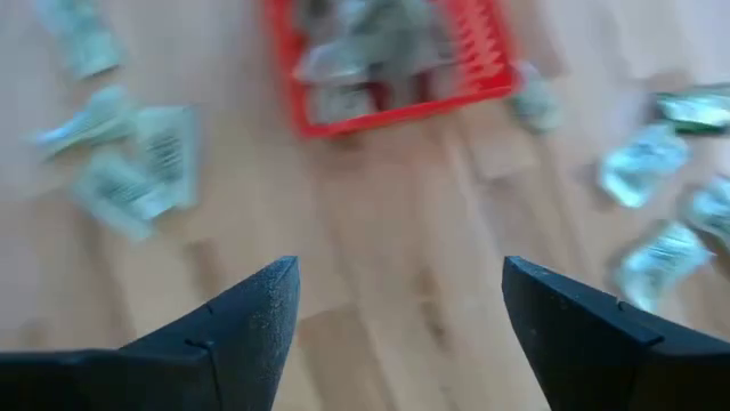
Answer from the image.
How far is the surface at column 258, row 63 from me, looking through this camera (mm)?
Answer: 232
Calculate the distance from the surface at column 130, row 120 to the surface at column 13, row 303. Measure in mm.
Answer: 123
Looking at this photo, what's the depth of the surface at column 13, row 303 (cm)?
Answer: 21.0
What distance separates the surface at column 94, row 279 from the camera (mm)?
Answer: 214
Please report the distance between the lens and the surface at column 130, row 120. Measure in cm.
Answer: 22.1
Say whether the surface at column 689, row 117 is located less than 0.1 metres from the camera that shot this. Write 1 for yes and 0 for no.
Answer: 0
